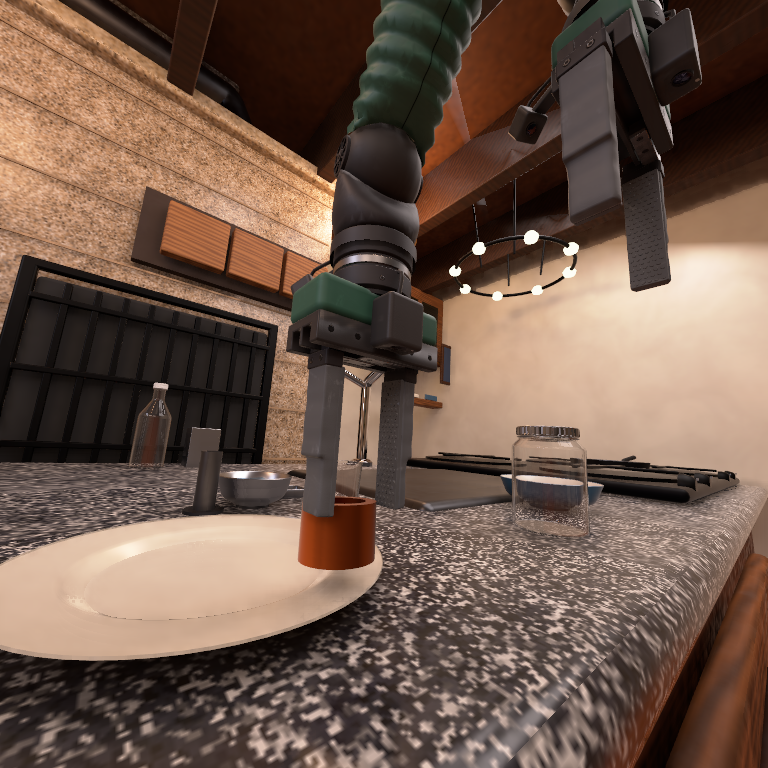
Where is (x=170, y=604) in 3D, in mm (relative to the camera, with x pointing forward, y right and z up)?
(218, -142, -147)

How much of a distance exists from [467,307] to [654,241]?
367.8cm

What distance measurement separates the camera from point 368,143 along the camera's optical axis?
24.5 cm

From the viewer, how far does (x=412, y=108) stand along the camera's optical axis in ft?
0.793

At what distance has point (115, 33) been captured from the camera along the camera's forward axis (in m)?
1.658

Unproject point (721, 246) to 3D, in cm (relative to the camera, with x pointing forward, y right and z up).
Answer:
(219.9, 226.8, 92.4)

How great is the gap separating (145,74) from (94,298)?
120.9 cm

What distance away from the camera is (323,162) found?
2166mm

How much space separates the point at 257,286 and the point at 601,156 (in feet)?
6.339

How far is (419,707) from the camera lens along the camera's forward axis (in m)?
0.152

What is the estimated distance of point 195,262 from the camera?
1.643m

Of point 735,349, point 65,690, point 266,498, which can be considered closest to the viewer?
point 65,690

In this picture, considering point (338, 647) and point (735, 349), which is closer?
point (338, 647)

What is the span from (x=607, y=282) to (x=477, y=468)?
2296mm

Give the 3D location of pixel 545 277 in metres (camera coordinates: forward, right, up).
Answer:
(3.114, 1.536, 1.013)

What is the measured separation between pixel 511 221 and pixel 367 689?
11.509 feet

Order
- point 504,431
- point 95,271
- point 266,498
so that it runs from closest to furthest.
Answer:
point 266,498
point 95,271
point 504,431

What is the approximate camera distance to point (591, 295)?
2.775 m

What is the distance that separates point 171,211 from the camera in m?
1.587

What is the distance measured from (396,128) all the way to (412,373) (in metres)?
0.191

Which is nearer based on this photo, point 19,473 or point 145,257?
point 19,473

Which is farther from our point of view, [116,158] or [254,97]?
[254,97]

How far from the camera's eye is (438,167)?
259.9cm
